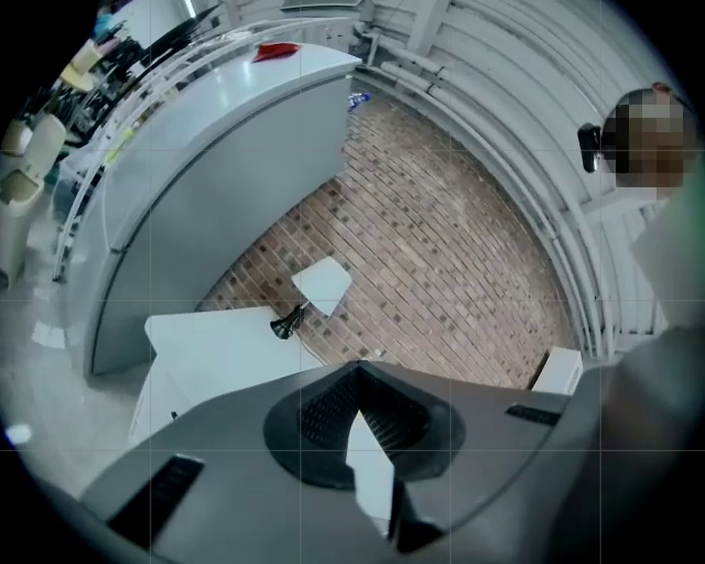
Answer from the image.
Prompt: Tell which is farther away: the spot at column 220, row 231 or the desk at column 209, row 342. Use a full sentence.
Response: Between the spot at column 220, row 231 and the desk at column 209, row 342, the one lying at greater depth is the spot at column 220, row 231.

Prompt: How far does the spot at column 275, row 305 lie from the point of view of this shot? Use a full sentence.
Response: Relative to the camera, the spot at column 275, row 305 sits at a depth of 76.2cm.

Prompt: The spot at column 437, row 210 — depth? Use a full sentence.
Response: Seen from the camera, the spot at column 437, row 210 lies at a depth of 89.2cm.

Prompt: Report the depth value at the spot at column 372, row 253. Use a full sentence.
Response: The picture puts the spot at column 372, row 253 at a depth of 83.0cm.

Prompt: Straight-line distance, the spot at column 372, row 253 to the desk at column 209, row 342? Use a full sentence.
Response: Going straight from the spot at column 372, row 253 to the desk at column 209, row 342 covers 73.1cm.

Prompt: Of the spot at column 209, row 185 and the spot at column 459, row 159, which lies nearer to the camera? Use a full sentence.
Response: When the spot at column 209, row 185 and the spot at column 459, row 159 are compared by distance to the camera, the closer is the spot at column 209, row 185.

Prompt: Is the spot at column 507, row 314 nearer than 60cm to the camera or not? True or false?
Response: False.

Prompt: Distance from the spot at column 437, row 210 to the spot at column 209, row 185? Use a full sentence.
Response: The spot at column 437, row 210 lies at a distance from the spot at column 209, row 185 of about 106.1cm.

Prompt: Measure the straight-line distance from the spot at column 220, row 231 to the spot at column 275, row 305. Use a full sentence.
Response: The distance of the spot at column 220, row 231 from the spot at column 275, row 305 is about 41.2cm.

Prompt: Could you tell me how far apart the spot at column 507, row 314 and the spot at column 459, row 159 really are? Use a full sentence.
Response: The spot at column 507, row 314 and the spot at column 459, row 159 are 116.3cm apart.

